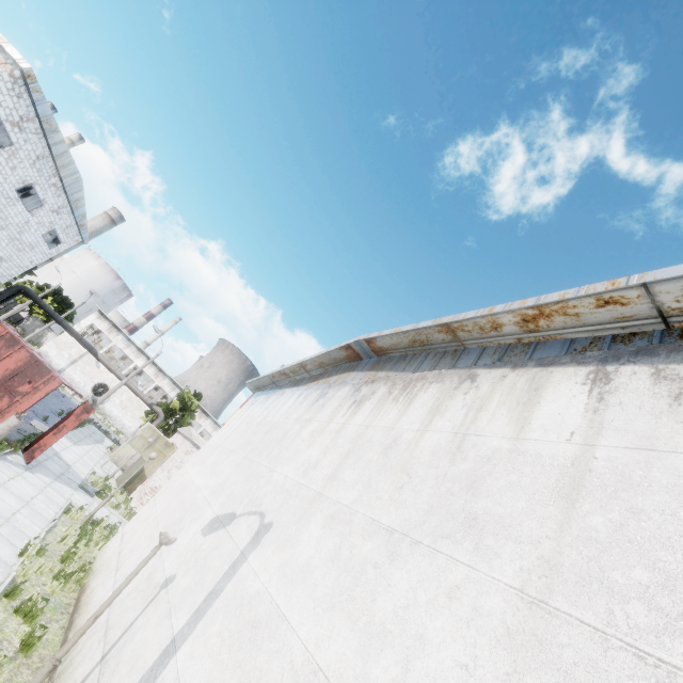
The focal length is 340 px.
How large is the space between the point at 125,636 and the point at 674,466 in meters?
8.24

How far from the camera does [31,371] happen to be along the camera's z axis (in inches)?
590

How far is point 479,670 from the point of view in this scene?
2.33 metres

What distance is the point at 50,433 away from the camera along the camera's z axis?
598 inches

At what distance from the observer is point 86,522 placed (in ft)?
43.4

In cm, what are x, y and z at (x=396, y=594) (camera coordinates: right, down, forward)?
(51, 235, 317)

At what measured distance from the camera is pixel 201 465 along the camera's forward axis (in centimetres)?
1167

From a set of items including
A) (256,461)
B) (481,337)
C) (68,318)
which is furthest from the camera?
(68,318)

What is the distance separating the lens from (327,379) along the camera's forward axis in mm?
9820

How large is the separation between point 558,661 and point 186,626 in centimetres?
509

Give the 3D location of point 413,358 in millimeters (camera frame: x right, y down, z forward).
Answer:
(1480, 340, 7016)

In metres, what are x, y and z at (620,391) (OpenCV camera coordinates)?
(2.68, 0.48, 3.27)

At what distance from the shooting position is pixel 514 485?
3240mm

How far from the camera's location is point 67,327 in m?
31.7

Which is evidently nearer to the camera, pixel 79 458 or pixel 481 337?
pixel 481 337

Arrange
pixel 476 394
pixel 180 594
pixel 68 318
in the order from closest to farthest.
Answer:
pixel 476 394 < pixel 180 594 < pixel 68 318

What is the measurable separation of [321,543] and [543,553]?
8.96 feet

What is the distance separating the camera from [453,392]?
512 centimetres

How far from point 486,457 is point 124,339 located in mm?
57551

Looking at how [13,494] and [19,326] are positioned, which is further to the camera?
[19,326]

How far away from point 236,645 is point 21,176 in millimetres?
27373

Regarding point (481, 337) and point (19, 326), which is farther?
point (19, 326)

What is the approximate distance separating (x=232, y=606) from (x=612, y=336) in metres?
5.89
